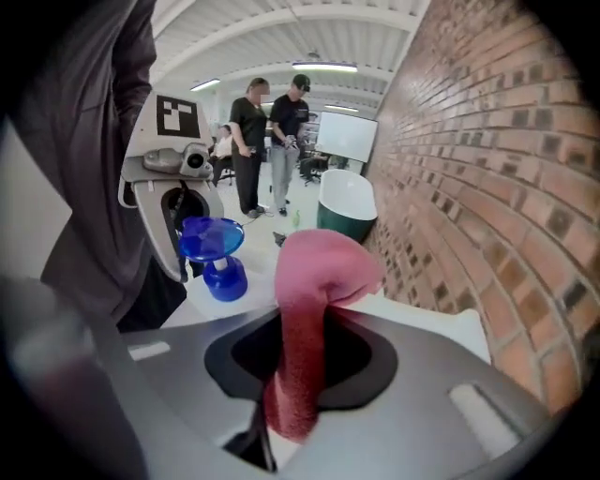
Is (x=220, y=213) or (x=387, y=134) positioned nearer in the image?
(x=220, y=213)

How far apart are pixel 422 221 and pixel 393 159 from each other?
930mm

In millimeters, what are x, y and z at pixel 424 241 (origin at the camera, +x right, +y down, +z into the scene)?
(464, 20, 446)

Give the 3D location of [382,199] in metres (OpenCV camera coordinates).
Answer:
(0.742, -0.347, 1.207)

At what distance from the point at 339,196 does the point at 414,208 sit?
1136 mm

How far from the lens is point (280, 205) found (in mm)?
2092

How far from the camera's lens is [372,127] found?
2264 millimetres

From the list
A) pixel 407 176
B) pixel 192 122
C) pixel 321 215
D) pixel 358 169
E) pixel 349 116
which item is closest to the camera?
pixel 192 122

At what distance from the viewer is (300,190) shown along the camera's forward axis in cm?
290.2

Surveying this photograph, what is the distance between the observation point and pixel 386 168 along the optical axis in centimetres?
125.9

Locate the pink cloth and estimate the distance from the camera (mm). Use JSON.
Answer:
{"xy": [314, 273], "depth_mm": 85}

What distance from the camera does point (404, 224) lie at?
0.652m

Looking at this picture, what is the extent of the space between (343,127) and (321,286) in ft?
11.110

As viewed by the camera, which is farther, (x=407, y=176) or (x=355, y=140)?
(x=355, y=140)

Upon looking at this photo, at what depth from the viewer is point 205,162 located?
0.130 meters

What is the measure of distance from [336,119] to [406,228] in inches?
116.85

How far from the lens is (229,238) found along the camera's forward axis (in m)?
0.073

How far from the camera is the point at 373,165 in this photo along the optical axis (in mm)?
2087
